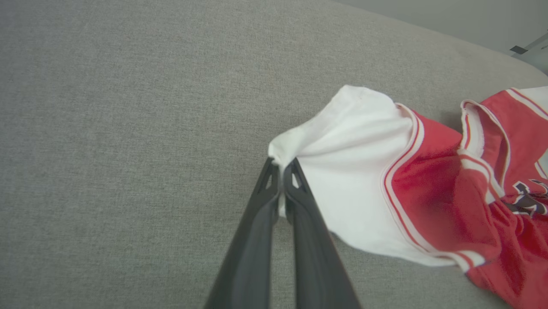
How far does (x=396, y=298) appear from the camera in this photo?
18.0 cm

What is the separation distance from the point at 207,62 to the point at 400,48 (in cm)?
27.8

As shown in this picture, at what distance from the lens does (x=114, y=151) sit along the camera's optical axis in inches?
6.57

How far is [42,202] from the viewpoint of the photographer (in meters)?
0.145

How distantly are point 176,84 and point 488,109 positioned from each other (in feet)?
1.176

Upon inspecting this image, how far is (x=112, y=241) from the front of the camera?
0.484 feet

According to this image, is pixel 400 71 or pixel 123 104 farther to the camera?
pixel 400 71

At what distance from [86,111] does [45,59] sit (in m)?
0.077

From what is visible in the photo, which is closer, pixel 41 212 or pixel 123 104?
pixel 41 212

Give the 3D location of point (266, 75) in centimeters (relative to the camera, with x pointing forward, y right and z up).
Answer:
(22.4, -0.7, 7.7)

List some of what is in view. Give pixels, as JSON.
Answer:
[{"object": "sleeve", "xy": [355, 171]}]

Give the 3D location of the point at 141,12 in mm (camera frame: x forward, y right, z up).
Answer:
(226, -147, 150)

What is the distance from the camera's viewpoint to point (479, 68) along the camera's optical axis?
0.346m

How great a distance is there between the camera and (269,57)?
0.235 metres

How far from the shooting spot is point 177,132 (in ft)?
0.598

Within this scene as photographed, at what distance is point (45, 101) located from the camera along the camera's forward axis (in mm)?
171

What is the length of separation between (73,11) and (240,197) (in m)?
0.270

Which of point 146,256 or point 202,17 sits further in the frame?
point 202,17
